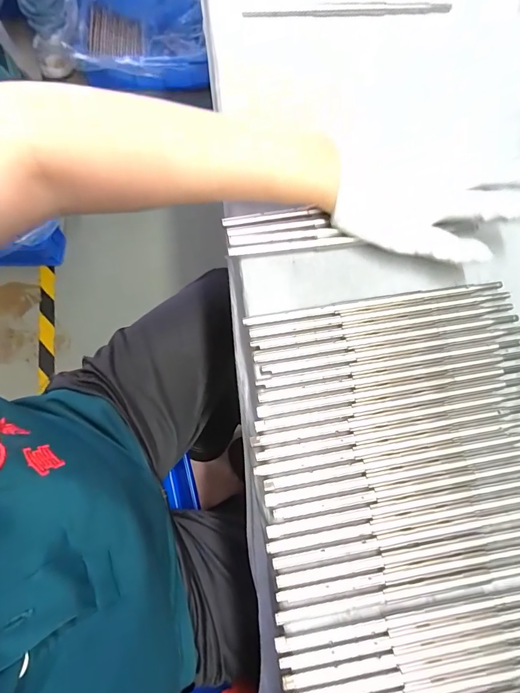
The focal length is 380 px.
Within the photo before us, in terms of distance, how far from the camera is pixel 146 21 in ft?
4.19

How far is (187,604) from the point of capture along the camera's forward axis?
0.40 meters

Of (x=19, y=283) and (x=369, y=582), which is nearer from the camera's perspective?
(x=369, y=582)

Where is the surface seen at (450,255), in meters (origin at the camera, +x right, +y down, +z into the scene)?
(0.144, -0.069, 0.290)

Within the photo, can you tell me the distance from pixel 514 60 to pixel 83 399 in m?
0.61

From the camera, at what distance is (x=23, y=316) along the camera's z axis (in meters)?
1.08

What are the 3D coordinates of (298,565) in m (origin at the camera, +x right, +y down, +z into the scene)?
(0.025, 0.146, 0.257)

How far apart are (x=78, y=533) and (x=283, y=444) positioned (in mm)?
138

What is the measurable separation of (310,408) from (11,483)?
18.7cm

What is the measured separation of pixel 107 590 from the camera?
19.8 cm

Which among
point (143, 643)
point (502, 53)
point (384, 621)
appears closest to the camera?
point (143, 643)

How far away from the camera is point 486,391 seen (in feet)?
0.96

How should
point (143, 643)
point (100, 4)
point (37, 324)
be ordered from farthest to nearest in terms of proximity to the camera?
point (100, 4), point (37, 324), point (143, 643)

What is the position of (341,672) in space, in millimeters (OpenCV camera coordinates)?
(51, 204, 240)

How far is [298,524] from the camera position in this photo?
263 millimetres

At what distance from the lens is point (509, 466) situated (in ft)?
0.91

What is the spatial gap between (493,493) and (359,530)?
0.10 metres

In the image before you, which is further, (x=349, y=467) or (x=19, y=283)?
(x=19, y=283)

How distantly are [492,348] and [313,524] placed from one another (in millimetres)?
193

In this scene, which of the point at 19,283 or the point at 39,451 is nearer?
the point at 39,451

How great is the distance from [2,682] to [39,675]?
2.7cm

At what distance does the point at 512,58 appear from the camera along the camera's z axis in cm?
42.5

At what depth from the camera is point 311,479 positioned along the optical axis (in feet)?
0.89
